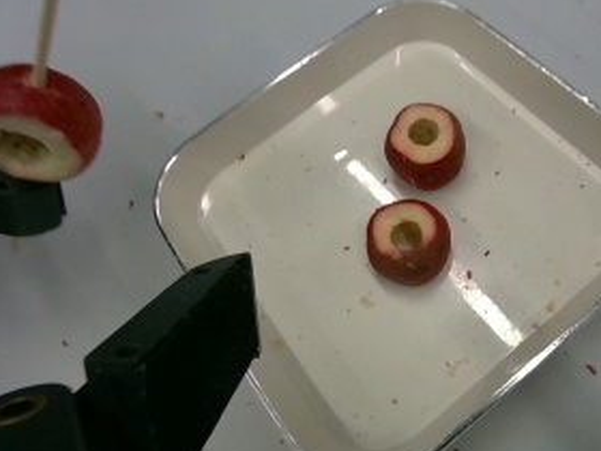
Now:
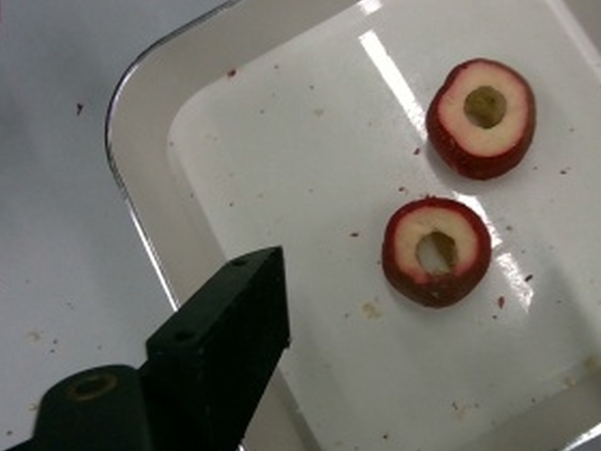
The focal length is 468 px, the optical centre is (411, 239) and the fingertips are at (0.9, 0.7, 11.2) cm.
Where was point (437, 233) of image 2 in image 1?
[404, 223]
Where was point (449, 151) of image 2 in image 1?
[404, 167]
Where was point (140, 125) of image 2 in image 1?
[178, 199]
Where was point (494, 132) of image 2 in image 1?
[433, 146]
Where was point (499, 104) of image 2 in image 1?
[434, 130]
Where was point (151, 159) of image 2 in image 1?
[187, 224]
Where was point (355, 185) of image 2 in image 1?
[342, 214]
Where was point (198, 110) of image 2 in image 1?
[219, 187]
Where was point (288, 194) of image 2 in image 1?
[292, 230]
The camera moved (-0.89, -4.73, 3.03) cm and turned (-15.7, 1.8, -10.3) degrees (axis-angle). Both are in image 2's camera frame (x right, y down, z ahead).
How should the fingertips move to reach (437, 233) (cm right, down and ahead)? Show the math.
Same point in image 1: (404, 223)
Lens distortion: small
Corrected for the turn = (404, 223) rotated by (15.7, -1.8, 10.3) degrees = (404, 88)
Shift in y = 88 − 233 = -145 px
Pixels from centre = 88 − 239 = -151 px
Depth = (focal length × move down − pixels from centre × move ahead) ÷ shift = (468 × (-4.73) − (-151) × 3.03) ÷ (-145) = (-2213.64 − (-457.53)) ÷ (-145) = -1756.11 ÷ (-145) = 12.1 cm
Right of the camera = (x − centre x) × depth ÷ focal length = (437 − 411) × 12.1 ÷ 468 = 0.7 cm
Down from the camera = (y − centre y) × depth ÷ focal length = (233 − 239) × 12.1 ÷ 468 = -0.2 cm
From the fingertips = (right, down, depth) − fingertips = (0.7, -0.2, 12.1) − (0.9, 0.7, 11.2) = (-0.2, -0.9, 0.9) cm
Would the fingertips close on that exact spot? maybe
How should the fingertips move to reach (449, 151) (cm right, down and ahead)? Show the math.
Same point in image 1: (404, 167)
Lens distortion: small
Corrected for the turn = (404, 167) rotated by (15.7, -1.8, 10.3) degrees = (414, 25)
Shift in y = 25 − 151 = -126 px
Pixels from centre = 25 − 239 = -214 px
Depth = (focal length × move down − pixels from centre × move ahead) ÷ shift = (468 × (-4.73) − (-214) × 3.03) ÷ (-126) = (-2213.64 − (-648.42)) ÷ (-126) = -1565.22 ÷ (-126) = 12.4 cm
Right of the camera = (x − centre x) × depth ÷ focal length = (449 − 411) × 12.4 ÷ 468 = 1.0 cm
Down from the camera = (y − centre y) × depth ÷ focal length = (151 − 239) × 12.4 ÷ 468 = -2.3 cm
From the fingertips = (right, down, depth) − fingertips = (1.0, -2.3, 12.4) − (0.9, 0.7, 11.2) = (0.1, -3.0, 1.2) cm
Would the fingertips close on that exact spot? no
